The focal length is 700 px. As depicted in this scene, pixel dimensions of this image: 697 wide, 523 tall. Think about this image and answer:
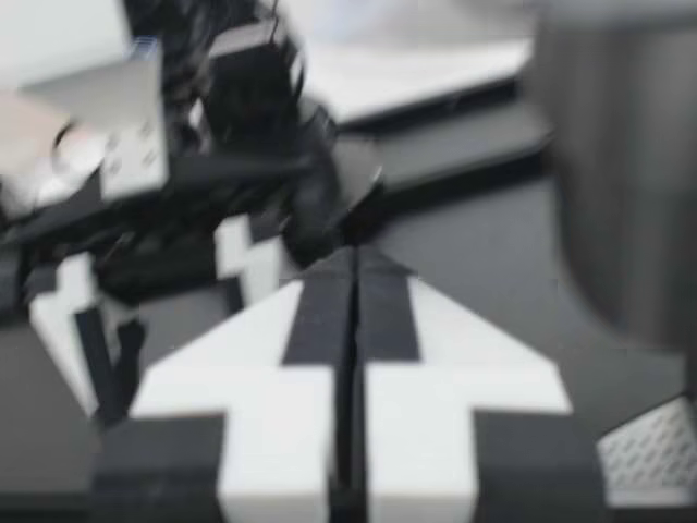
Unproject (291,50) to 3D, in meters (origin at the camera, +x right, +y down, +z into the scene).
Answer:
(-0.043, -0.176, 0.553)

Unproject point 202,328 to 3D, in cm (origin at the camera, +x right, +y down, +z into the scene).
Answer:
(-11.6, 4.6, 56.3)

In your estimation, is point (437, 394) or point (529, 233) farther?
point (529, 233)

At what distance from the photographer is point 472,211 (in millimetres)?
619

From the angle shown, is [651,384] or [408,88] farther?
[408,88]

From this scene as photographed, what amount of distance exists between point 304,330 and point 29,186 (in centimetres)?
85.6

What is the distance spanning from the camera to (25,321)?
0.63 meters

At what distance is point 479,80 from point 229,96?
369 millimetres

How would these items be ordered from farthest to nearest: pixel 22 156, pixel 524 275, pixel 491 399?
pixel 22 156
pixel 524 275
pixel 491 399

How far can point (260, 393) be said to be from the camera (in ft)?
0.23

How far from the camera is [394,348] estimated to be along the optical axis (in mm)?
78

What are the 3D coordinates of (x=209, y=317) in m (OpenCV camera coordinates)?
(-0.112, 0.038, 0.573)

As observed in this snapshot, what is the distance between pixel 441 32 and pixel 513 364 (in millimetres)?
848

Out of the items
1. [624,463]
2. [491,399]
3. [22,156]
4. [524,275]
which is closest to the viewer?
[491,399]

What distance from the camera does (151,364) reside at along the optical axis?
54.1cm

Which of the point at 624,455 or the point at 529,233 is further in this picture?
the point at 529,233

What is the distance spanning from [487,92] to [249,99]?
34.4 centimetres

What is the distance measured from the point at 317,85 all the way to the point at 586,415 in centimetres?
61.5

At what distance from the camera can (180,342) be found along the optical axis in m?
0.55

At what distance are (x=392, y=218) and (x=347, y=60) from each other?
1.222 feet

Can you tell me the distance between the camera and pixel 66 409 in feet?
1.69

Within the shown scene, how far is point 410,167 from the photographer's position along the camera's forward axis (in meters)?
0.71

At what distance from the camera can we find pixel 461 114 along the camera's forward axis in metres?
0.78
